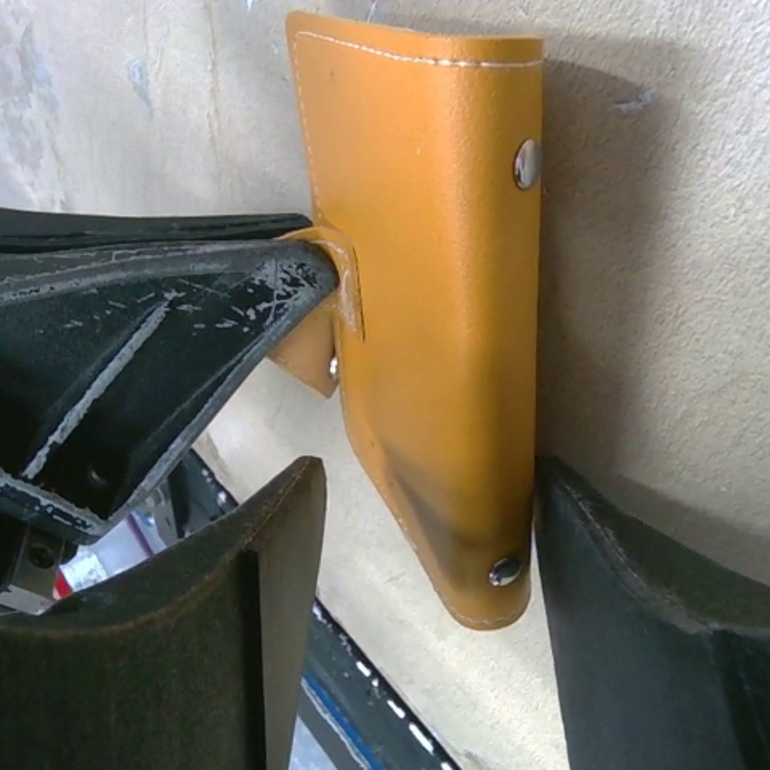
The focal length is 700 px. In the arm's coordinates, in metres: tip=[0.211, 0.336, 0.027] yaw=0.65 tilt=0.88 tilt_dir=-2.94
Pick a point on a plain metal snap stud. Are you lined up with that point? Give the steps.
Plain metal snap stud: pixel (530, 151)
Where the gripper would land if it went straight down: (429, 467)
Offset right in the image: about 0.023 m
Offset up in the image: about 0.069 m
Image right, in the arm's axes = (cos(yaw), sin(yaw)) = (cos(0.65), sin(0.65)) = (0.796, 0.605)
Image up, in the arm's axes = (-sin(yaw), cos(yaw)) = (-0.605, 0.796)
Move = offset right * image right + offset up * image up = 0.023 * (0.796, 0.605) + 0.069 * (-0.605, 0.796) = (-0.023, 0.069) m
New position = tip + move = (0.211, 0.336) + (-0.023, 0.069) = (0.188, 0.405) m
Distance to move = sqrt((-0.023)^2 + 0.069^2) = 0.073 m
Lined up (within 0.02 m)? 0.073 >= 0.02, so no
